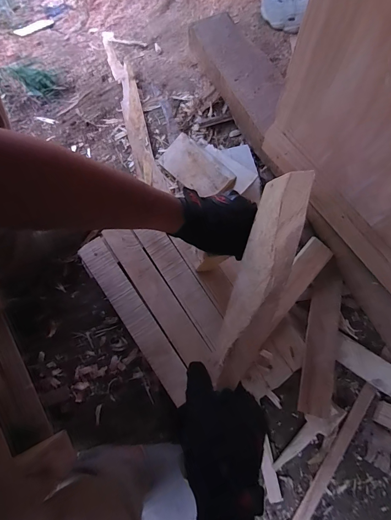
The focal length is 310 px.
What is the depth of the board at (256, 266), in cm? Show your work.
Edge pixels: (295, 172), (229, 387)
True span ≈ 25.8 cm
Span in pixels = √((295 - 229)² + (387 - 172)²) = 225 px
Depth = focal length × true span / span in pixels = 310 × 25.8 / 225 = 35.5 cm
